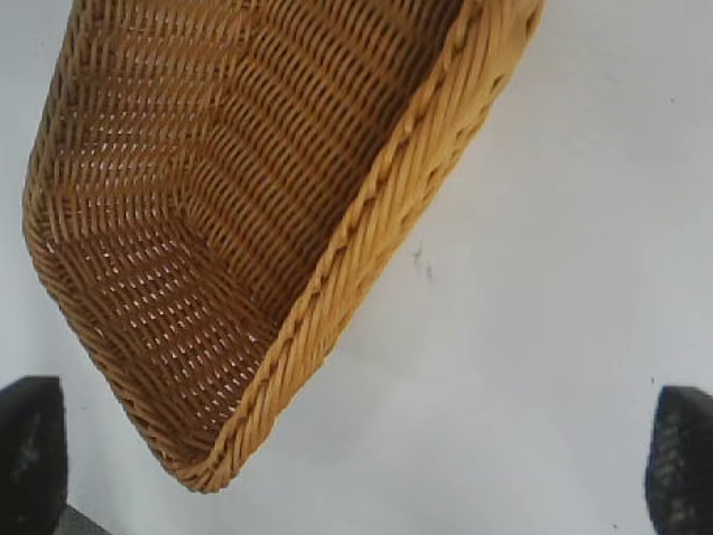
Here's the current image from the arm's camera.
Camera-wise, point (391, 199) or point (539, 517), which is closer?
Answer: Point (391, 199)
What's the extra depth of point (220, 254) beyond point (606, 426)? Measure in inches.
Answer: 4.7 in
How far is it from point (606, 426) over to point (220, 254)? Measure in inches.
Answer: 8.7 in
